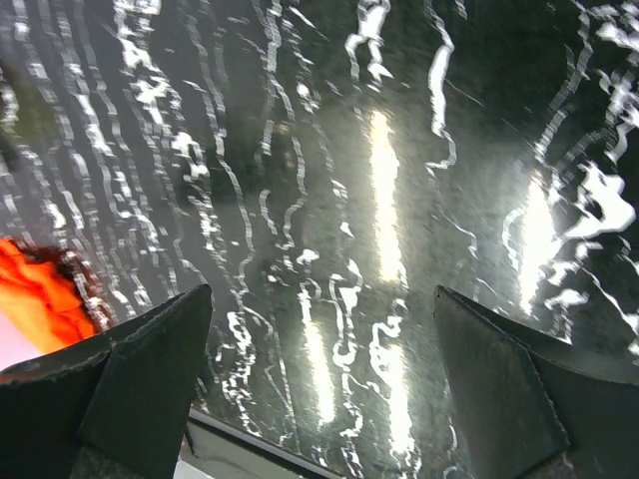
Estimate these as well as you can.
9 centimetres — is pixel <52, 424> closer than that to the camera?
yes
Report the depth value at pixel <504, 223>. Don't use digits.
twenty-four centimetres
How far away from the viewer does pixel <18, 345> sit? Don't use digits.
seventy-three centimetres
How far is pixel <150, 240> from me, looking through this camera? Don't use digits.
forty-four centimetres
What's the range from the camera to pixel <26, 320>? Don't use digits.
fifty-nine centimetres
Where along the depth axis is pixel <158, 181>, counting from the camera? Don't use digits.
thirty-nine centimetres
